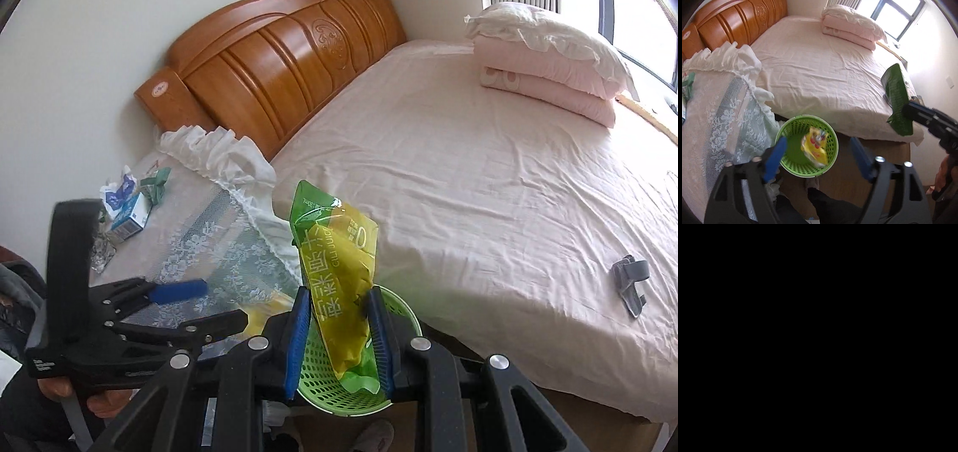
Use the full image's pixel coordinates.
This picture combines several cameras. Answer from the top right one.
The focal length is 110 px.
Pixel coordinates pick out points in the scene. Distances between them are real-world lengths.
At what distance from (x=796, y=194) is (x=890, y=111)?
1019mm

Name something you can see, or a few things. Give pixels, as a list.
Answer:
- yellow wrapper (815,148)

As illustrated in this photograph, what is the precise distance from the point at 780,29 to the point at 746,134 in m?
1.072

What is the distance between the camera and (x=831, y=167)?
2.903ft

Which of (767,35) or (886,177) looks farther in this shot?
(767,35)

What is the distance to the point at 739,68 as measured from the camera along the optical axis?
178mm

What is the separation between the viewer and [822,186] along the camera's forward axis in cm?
79.3

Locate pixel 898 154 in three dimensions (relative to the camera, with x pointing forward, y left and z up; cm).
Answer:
(104.3, -107.6, -57.1)

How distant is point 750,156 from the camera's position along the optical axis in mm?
246

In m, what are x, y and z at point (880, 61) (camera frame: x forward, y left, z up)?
(0.931, -0.694, 0.564)

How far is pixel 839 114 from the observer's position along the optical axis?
0.553 metres

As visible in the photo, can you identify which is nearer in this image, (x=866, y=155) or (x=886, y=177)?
(x=886, y=177)

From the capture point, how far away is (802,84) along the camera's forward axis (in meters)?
0.558

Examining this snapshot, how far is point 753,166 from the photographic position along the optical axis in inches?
2.61

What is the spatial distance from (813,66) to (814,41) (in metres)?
0.357

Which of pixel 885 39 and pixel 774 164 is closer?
pixel 774 164

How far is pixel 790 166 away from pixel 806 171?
0.250 feet

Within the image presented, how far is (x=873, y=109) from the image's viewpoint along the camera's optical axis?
0.583 metres
